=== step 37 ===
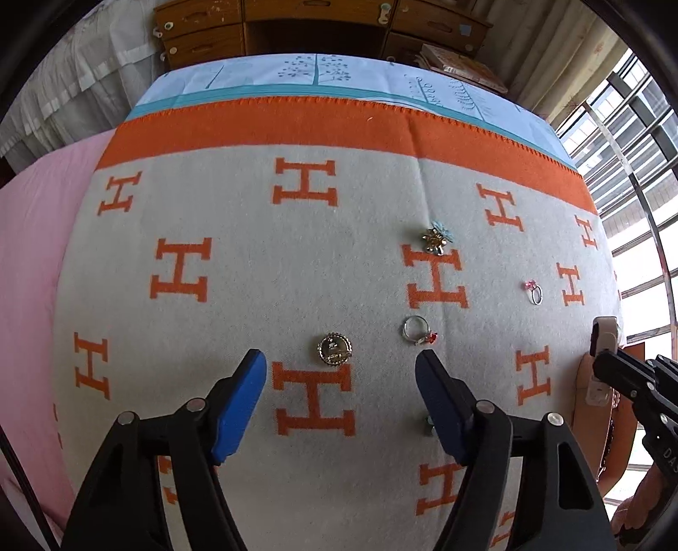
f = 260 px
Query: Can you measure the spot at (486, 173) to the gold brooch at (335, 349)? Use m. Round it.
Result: Straight line: 0.22 metres.
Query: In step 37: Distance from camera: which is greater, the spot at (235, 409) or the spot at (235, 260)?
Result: The spot at (235, 260), by depth.
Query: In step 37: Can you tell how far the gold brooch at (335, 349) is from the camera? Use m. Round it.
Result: I'd estimate 0.15 metres.
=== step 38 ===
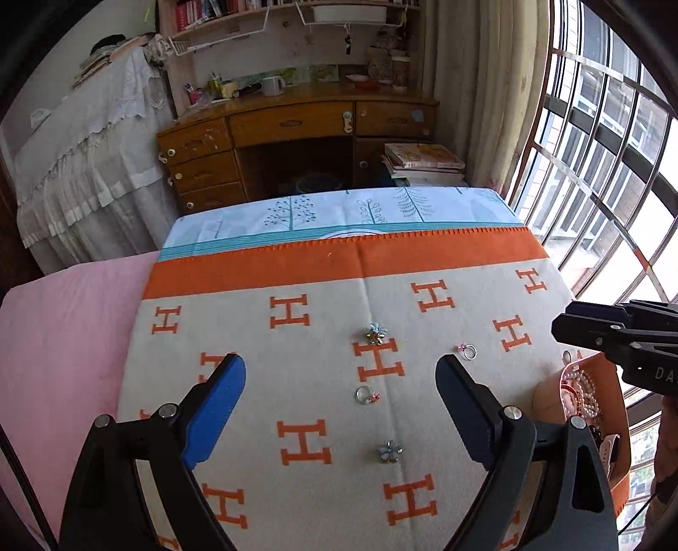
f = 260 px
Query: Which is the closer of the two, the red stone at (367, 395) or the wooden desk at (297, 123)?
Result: It's the red stone.
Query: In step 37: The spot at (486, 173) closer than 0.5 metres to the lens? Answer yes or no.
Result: yes
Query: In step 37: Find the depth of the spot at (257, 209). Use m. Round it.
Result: Maybe 0.17 metres.
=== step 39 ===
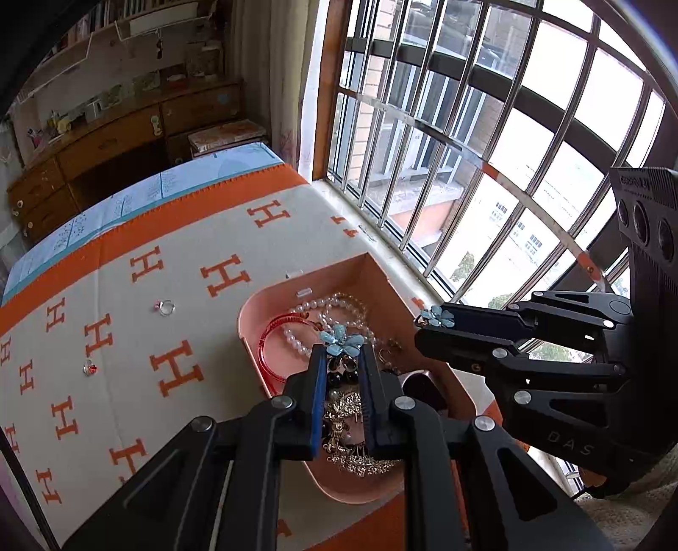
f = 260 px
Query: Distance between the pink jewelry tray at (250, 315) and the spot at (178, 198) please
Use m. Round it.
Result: My estimate is 0.28 metres.
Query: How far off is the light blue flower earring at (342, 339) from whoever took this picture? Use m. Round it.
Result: Close to 0.13 metres.
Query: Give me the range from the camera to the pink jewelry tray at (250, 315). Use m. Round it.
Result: Maybe 0.20 metres.
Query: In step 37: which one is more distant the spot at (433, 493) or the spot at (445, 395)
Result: The spot at (433, 493) is further.
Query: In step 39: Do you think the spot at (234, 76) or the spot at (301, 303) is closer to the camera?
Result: The spot at (301, 303) is closer to the camera.
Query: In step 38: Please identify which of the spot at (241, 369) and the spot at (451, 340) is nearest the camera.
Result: It's the spot at (241, 369).
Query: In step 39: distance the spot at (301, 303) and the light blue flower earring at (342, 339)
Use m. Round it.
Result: About 0.12 metres, straight-line.
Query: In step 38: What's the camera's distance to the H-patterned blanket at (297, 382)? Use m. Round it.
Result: The H-patterned blanket at (297, 382) sits about 0.25 metres away.
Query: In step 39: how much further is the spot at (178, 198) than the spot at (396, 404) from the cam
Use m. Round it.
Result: by 0.26 metres
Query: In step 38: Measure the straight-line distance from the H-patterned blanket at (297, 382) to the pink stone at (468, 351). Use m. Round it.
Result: Around 0.19 metres.
